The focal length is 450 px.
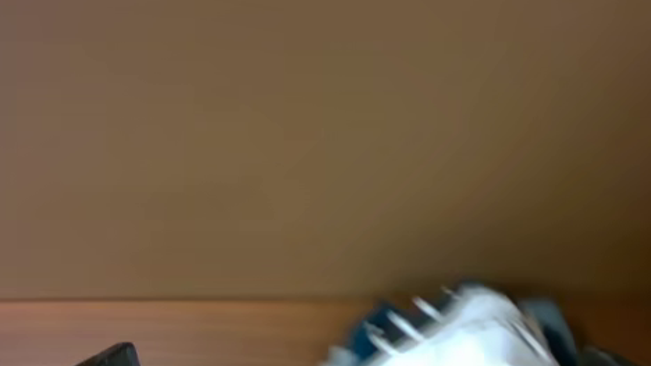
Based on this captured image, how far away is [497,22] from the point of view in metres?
0.309

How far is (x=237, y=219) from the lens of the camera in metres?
0.498

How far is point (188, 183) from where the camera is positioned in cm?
46.3

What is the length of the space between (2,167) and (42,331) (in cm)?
27.5

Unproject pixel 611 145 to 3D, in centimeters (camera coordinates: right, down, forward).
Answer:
(25.3, -3.4, 37.6)

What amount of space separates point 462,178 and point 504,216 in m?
0.077

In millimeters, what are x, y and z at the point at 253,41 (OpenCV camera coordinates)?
(-51, -103, 341)

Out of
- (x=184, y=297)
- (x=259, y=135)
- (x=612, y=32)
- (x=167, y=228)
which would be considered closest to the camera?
(x=612, y=32)

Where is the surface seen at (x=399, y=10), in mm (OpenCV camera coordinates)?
(52, -118, 311)

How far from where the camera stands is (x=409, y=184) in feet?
1.435

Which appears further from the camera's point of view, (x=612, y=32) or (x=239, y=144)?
(x=239, y=144)

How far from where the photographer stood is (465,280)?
0.548 metres

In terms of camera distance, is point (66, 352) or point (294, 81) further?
point (66, 352)

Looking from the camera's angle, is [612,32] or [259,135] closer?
[612,32]

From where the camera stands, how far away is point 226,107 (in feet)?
1.276

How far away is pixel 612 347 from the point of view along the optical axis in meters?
0.498

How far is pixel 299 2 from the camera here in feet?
1.032

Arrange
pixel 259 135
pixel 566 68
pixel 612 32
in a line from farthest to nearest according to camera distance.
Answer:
pixel 259 135
pixel 566 68
pixel 612 32

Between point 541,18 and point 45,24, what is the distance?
35.3 centimetres

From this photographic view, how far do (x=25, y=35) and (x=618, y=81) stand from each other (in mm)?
447

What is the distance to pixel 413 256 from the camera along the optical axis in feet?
1.710

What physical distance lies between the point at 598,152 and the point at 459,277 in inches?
9.05

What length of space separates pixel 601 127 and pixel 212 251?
429 millimetres
